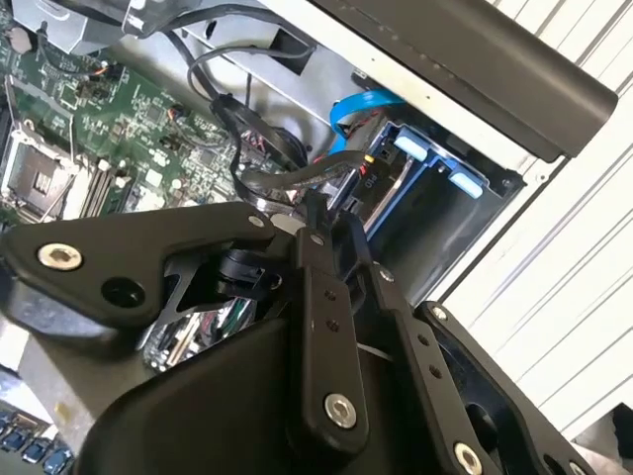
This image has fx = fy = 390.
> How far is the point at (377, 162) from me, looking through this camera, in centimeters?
18.8 centimeters
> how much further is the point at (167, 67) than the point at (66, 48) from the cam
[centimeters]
8.5 centimeters
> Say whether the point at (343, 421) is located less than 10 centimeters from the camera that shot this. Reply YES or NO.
YES
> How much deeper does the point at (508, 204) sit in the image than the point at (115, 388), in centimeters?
11.3 centimeters
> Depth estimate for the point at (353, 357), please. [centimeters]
7.8 centimeters
